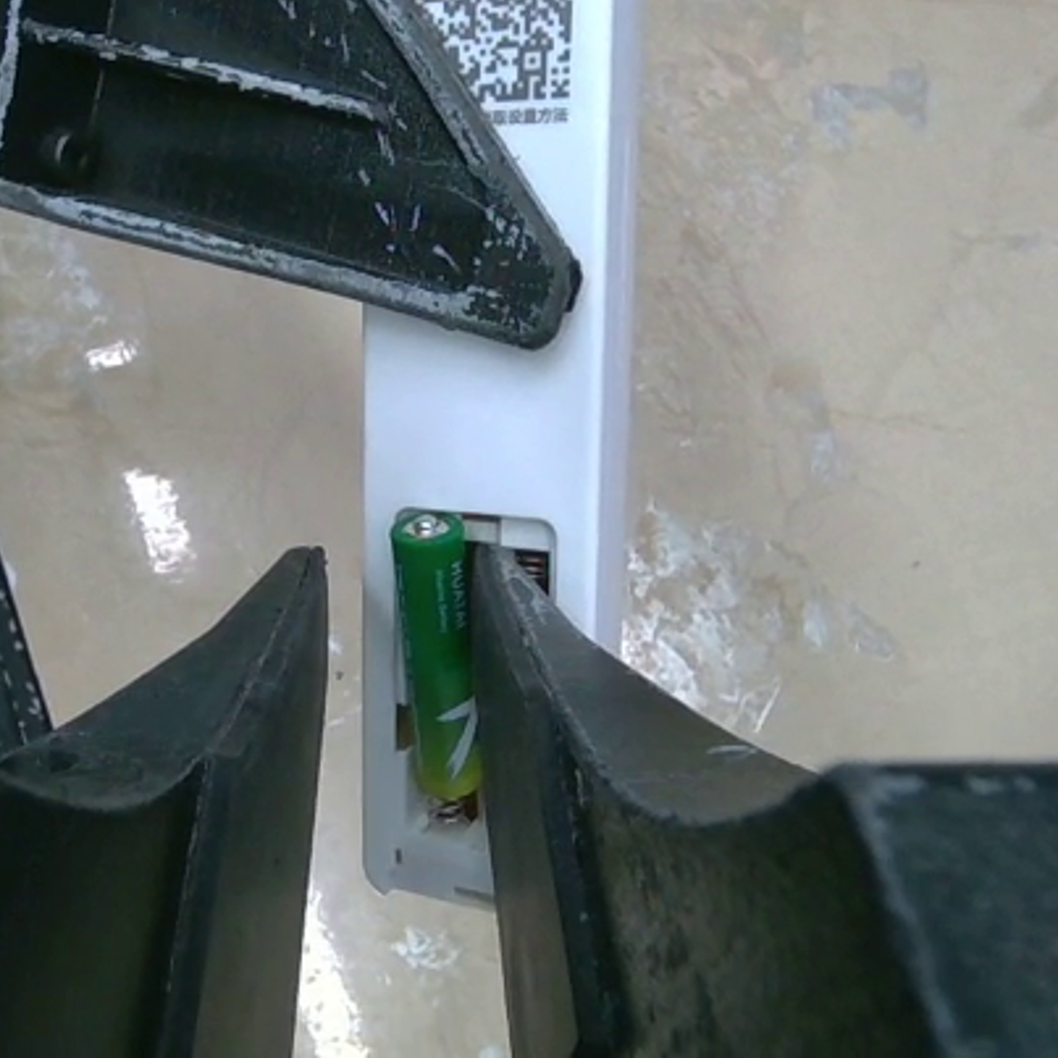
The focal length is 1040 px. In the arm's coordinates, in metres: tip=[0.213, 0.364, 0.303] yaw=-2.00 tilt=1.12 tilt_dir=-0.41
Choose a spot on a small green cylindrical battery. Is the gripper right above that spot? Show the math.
Small green cylindrical battery: pixel (429, 544)
Where the gripper would land: (397, 567)
Error right in the image ≈ 0.005 m
Error up in the image ≈ 0.002 m
Image right, in the arm's axes = (cos(yaw), sin(yaw)) = (cos(-2.00), sin(-2.00)) = (-0.416, -0.909)
Image up, in the arm's axes = (-sin(yaw), cos(yaw)) = (0.909, -0.416)
Move = error right · image right + error up · image up = 0.005 · (-0.416, -0.909) + 0.002 · (0.909, -0.416) = (0.000, -0.005) m
New position = tip + move = (0.213, 0.364) + (0.000, -0.005) = (0.213, 0.359) m
Length of the move = √(0.000² + (-0.005)²) = 0.005 m
Lined up (within 0.02 m)? 0.005 < 0.02, so yes
